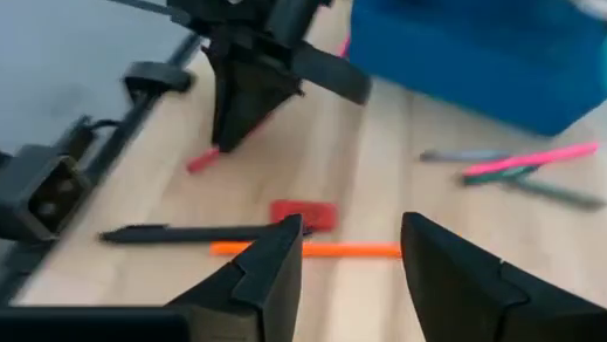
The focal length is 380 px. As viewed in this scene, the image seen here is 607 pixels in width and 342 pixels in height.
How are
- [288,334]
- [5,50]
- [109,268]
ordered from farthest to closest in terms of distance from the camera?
[5,50], [109,268], [288,334]

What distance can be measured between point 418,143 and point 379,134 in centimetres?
3.7

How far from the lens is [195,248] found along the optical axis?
0.862 feet

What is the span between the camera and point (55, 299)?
0.765ft

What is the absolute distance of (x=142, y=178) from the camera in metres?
0.29

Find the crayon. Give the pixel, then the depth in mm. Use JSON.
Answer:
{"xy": [206, 161], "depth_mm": 308}

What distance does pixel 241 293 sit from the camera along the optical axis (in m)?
0.06

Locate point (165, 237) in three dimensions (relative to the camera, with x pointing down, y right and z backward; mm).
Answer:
(45, -93, -259)

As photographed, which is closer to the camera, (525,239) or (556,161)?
(525,239)

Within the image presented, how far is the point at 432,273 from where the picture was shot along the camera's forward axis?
0.08 metres

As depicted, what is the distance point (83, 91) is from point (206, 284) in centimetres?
154.1

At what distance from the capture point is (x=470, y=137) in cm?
36.2

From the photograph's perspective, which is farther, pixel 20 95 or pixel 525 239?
pixel 20 95

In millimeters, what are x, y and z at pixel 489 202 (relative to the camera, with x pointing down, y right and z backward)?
(26, 158, -316)

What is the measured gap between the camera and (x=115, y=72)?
145.5cm

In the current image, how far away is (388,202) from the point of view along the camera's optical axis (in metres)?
0.30

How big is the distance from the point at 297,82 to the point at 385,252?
0.460 feet

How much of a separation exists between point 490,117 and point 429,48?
10.0 centimetres
